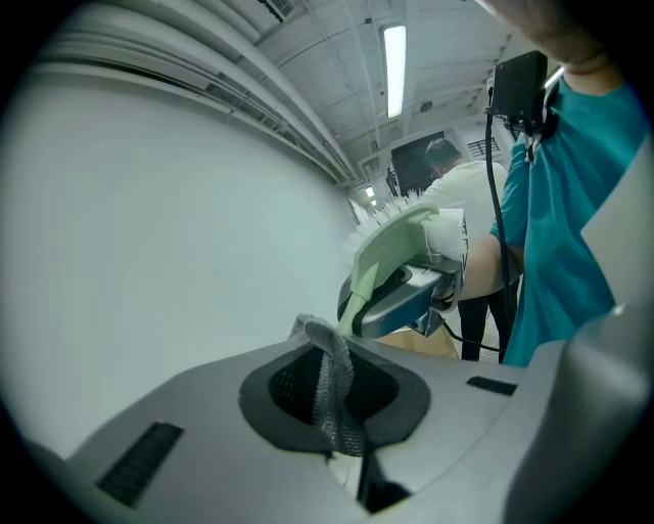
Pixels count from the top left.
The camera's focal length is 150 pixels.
Next, the distance between pixel (414, 166) and pixel (390, 146). [m] No need to be exact.
0.7 m.
What's the depth to pixel (414, 166) in m? No need to be exact.
2.5 m.
Tell me which of pixel (280, 307) and pixel (325, 173) is more distant from the lens.
Pixel (325, 173).
Who's closer to the camera, pixel (403, 231) or pixel (390, 146)?
Pixel (403, 231).
how far away is pixel (415, 157) from the camera in this shot
[m] No need to be exact.
2.4 m.
How far does pixel (403, 231) sit from pixel (280, 307) in m? No need to be exact.
0.8 m.
